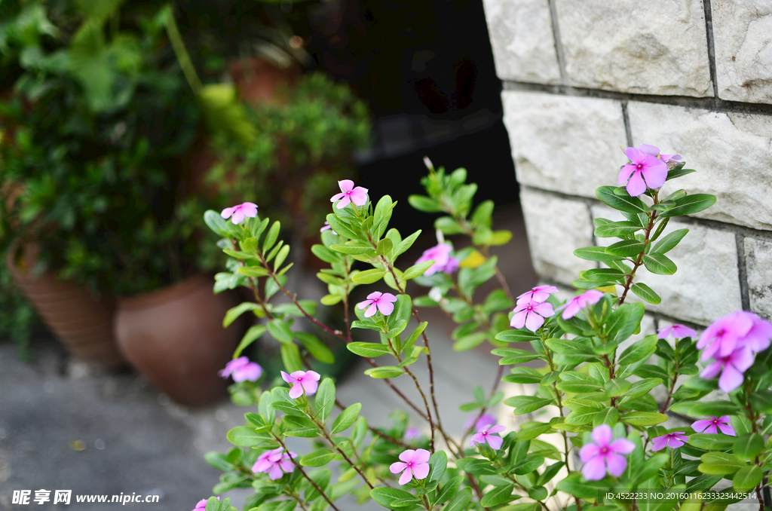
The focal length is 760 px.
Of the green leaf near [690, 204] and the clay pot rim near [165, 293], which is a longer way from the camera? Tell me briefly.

It would be the clay pot rim.

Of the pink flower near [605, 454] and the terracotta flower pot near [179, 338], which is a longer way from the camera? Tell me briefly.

It would be the terracotta flower pot.

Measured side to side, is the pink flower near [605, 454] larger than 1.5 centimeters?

yes

